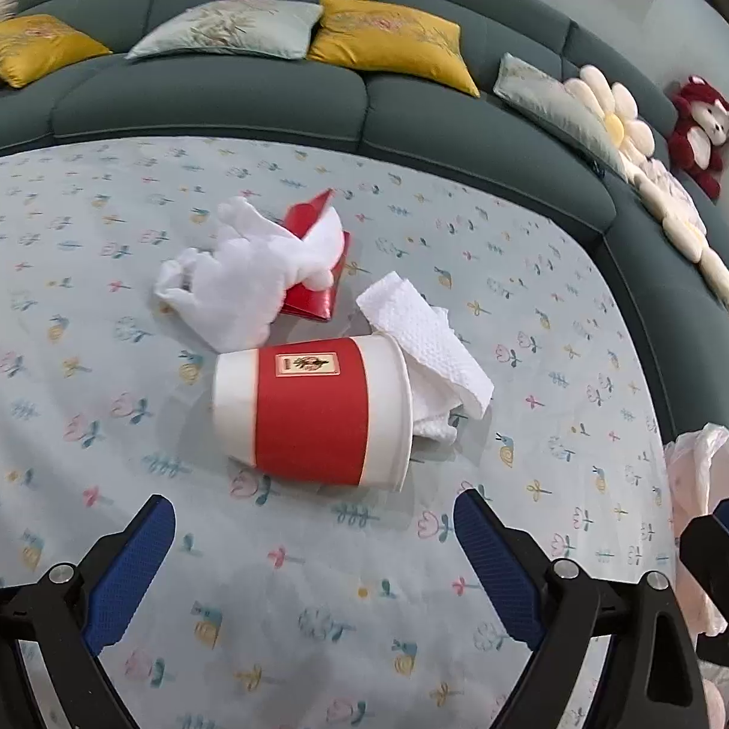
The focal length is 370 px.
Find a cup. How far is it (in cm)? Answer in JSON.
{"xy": [316, 411], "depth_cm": 15.5}
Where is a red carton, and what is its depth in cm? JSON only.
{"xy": [317, 302], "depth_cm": 22.2}
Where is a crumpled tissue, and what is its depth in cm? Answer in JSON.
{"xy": [238, 288], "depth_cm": 18.3}
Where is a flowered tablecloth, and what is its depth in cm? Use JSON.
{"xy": [11, 420], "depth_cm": 16.2}
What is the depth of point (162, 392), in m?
0.188
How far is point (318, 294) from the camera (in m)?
0.223
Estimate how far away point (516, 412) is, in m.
0.219
